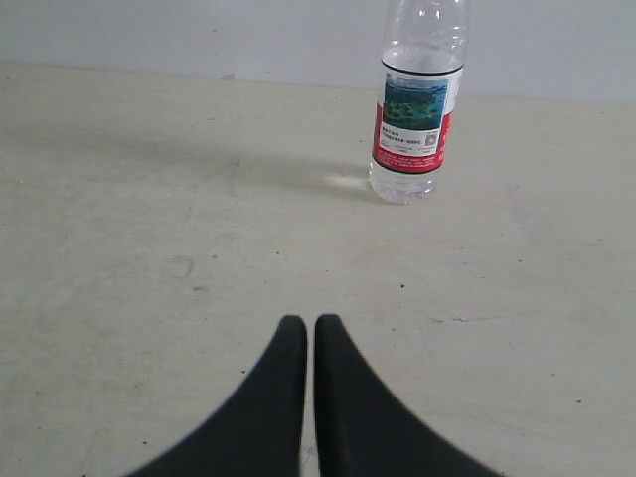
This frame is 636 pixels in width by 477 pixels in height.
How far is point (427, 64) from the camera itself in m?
0.36

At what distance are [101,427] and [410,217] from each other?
11.07 inches

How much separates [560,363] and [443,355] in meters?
0.07

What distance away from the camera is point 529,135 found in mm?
555

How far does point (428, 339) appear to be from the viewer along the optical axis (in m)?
0.32

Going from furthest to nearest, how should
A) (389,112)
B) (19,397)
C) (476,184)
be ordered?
1. (476,184)
2. (389,112)
3. (19,397)

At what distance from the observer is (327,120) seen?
579 mm

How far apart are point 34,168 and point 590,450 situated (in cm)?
51.0

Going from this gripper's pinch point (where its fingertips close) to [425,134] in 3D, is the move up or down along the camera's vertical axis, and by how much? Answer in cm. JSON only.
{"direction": "up", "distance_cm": 9.8}

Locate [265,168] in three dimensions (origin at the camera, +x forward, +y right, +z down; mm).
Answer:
(492, -51, -50)

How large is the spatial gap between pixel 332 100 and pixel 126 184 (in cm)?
28.2

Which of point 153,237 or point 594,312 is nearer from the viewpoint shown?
point 594,312

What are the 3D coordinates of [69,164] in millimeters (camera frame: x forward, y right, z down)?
(493, -247, -54)

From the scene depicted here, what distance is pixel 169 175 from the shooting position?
0.48 metres

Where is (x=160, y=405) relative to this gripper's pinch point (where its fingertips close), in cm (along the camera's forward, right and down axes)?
(16.4, -8.9, 7.6)

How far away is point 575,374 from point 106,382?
0.28m

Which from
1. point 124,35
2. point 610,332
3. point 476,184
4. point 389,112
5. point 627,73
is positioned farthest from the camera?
point 124,35

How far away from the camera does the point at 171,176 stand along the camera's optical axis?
47.9cm

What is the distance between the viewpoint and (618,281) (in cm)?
36.9

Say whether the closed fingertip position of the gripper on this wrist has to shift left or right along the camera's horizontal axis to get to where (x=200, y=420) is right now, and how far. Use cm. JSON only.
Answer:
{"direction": "left", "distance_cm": 6.5}

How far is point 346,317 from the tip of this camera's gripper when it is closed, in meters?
0.22

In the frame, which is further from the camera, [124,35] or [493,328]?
[124,35]

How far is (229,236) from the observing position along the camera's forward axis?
16.01 inches

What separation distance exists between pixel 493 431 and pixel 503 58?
0.47 m

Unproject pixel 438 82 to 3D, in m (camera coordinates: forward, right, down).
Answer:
(0.361, 0.090, -0.100)

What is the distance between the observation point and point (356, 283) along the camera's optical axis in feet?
1.20

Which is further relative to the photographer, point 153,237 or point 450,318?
point 153,237
